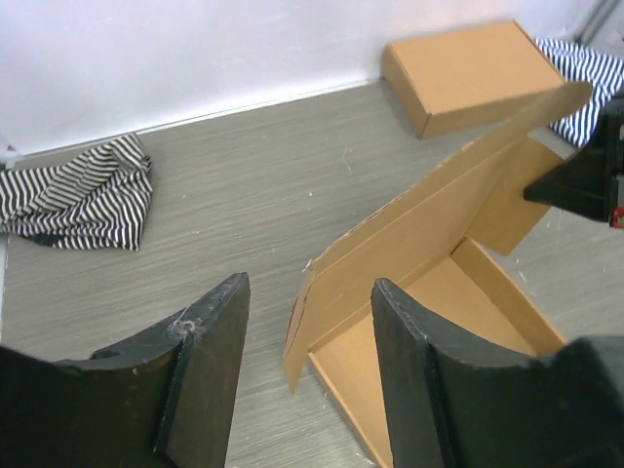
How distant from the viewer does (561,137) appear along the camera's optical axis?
2.175 feet

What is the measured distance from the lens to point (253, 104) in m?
0.703

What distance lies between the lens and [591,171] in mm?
316

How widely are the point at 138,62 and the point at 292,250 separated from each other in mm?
379

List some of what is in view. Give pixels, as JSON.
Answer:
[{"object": "lid", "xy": [429, 219]}]

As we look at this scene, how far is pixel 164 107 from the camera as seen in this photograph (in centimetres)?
67.1

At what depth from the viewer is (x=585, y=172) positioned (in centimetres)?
32.1

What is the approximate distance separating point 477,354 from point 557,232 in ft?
2.007

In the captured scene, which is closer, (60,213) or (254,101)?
(60,213)

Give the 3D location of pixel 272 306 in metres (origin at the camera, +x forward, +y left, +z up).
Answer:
(0.528, 0.055, -0.098)

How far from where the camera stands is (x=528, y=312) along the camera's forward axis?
0.480 meters

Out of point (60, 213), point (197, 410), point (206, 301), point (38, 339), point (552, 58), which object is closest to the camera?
point (197, 410)

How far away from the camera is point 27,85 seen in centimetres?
56.9

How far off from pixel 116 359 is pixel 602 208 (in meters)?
0.386

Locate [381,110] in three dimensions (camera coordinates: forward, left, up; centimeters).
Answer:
(69.5, -12.6, 22.8)

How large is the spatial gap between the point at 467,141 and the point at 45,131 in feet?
2.380

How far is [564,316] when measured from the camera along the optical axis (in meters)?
0.519

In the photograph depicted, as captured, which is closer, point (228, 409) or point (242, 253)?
point (228, 409)
